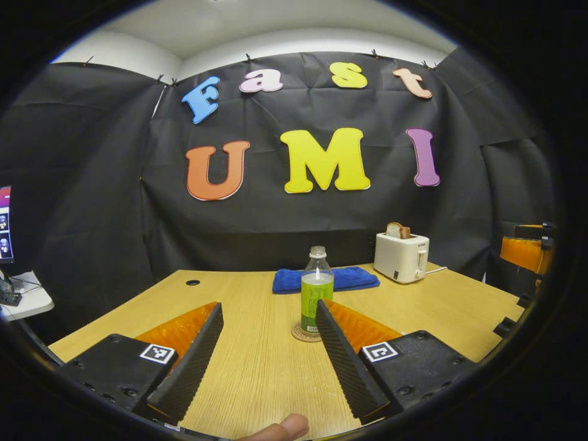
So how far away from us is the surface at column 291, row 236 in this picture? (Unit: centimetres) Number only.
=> 72.5
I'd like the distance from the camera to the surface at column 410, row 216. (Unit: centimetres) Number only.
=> 74.2
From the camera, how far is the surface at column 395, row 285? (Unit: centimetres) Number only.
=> 52.5
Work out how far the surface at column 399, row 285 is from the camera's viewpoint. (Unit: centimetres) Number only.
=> 52.2
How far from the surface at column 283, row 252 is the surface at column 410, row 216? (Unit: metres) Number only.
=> 0.564
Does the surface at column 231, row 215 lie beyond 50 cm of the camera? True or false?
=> true
